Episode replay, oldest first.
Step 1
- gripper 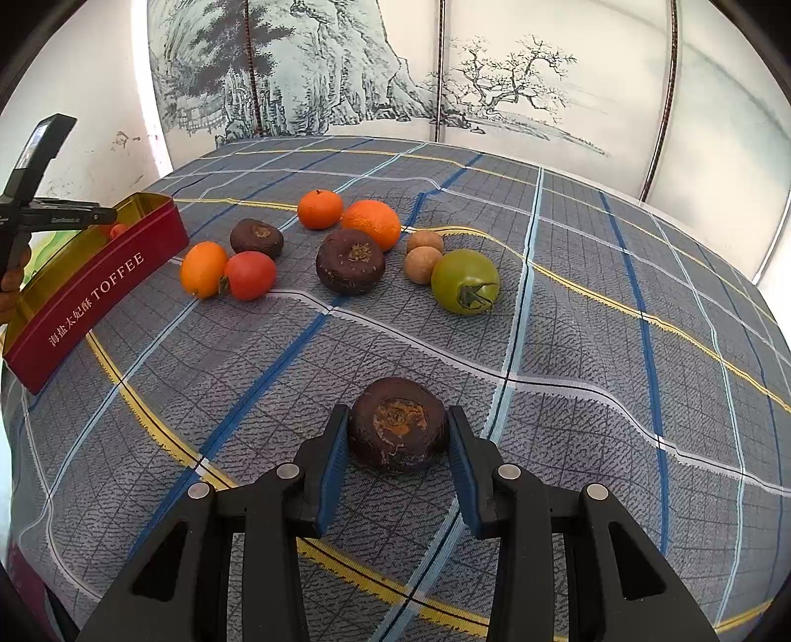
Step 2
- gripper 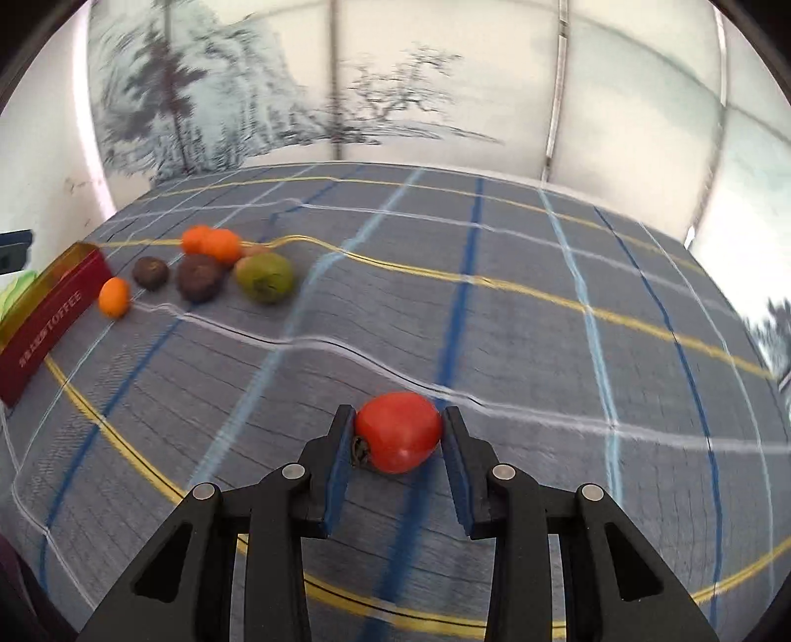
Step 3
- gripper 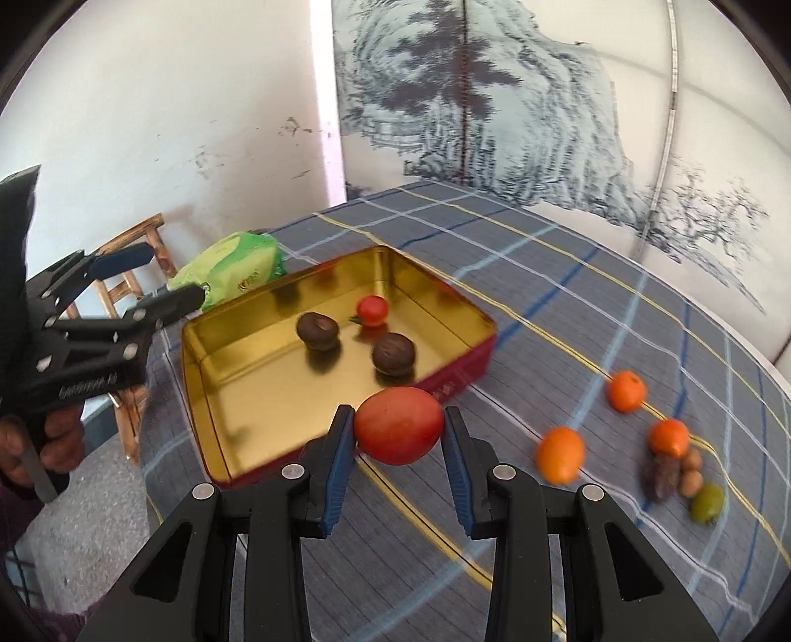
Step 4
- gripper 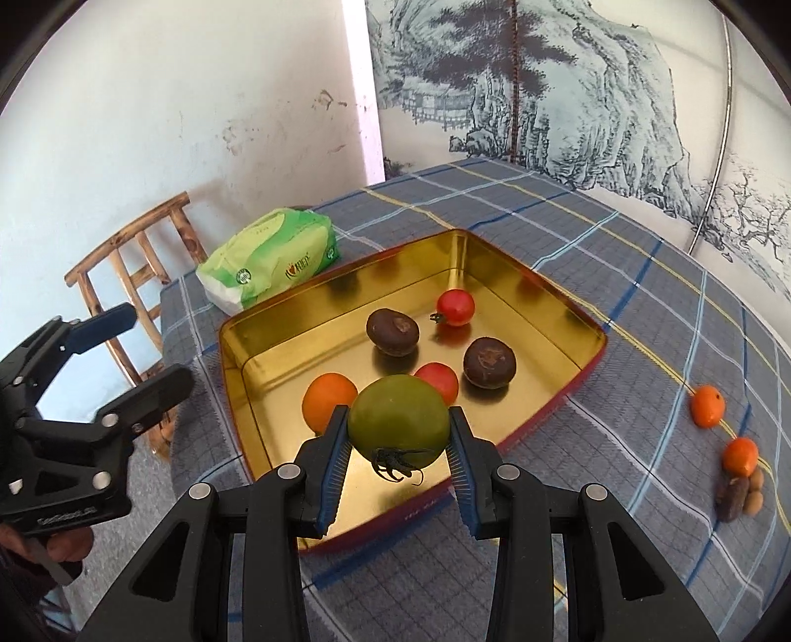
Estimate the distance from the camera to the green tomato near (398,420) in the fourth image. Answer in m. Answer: 0.100 m.
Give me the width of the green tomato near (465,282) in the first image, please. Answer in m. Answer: Approximately 0.038 m.
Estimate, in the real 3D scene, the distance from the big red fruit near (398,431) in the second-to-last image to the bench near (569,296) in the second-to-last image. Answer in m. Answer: 0.343 m or so.
